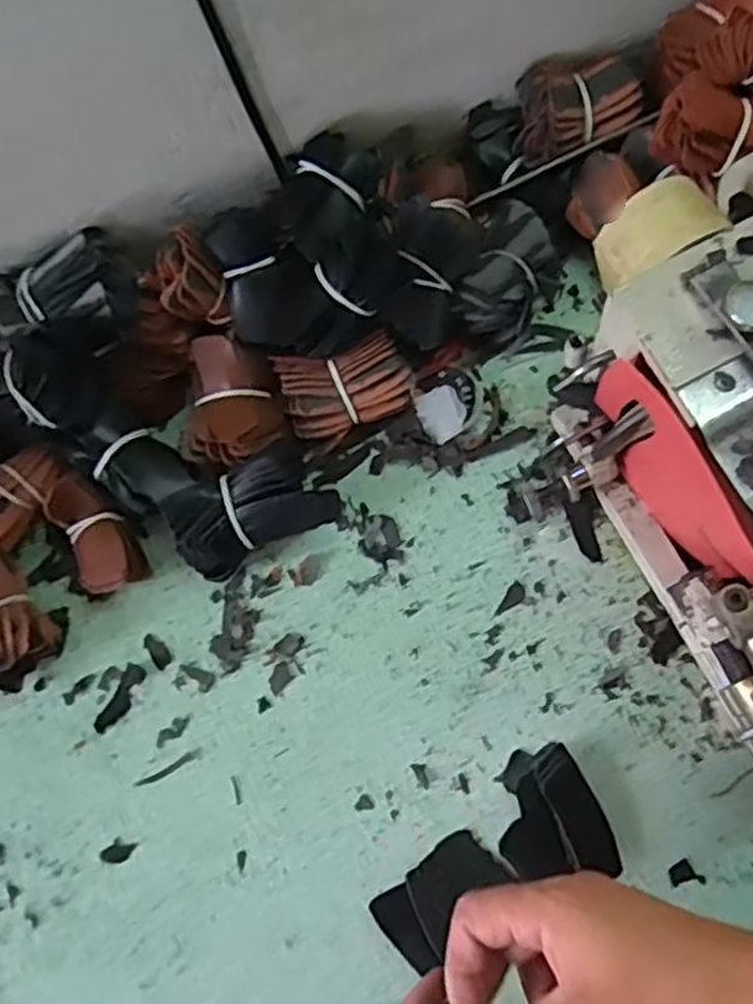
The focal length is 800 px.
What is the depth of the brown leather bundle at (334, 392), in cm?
49.4
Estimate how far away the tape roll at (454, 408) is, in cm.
50.9
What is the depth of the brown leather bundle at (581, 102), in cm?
52.5
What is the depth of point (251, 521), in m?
0.456
